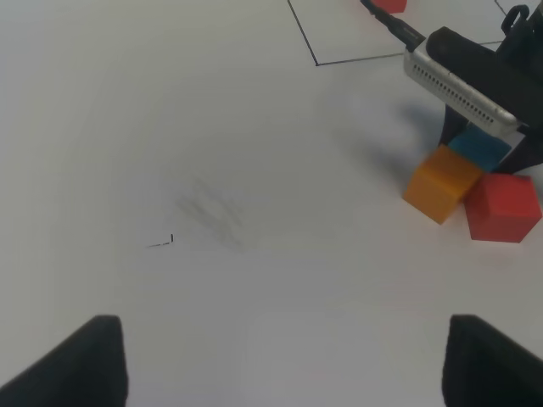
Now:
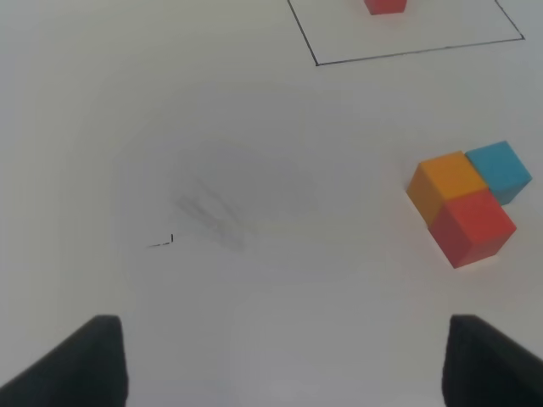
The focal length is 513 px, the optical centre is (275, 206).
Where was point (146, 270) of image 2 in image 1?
[145, 271]
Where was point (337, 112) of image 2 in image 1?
[337, 111]
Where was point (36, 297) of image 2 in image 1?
[35, 297]
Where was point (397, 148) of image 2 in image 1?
[397, 148]
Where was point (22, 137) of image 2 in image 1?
[20, 137]
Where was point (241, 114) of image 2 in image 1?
[240, 114]
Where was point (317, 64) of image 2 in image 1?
[317, 64]
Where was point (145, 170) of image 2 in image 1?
[144, 170]
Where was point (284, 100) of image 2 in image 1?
[284, 100]
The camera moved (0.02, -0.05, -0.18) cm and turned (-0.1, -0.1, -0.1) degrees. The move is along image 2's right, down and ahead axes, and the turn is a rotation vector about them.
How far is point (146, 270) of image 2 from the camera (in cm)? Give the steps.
In image 1: (145, 271)
Lens distortion: small
With the camera's turn undone = (145, 271) rotated by (0.1, 0.1, 0.1) degrees = (146, 270)
Parallax in x = 146 - 146 = 0 px, too small to triangulate
Estimated depth ~ 37.3 cm
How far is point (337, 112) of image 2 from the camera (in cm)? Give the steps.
In image 1: (337, 111)
Lens distortion: small
With the camera's turn undone = (337, 111) rotated by (0.1, 0.1, 0.1) degrees = (338, 110)
Parallax in y = 110 - 112 = -2 px, too small to triangulate
Estimated depth ~ 47.0 cm
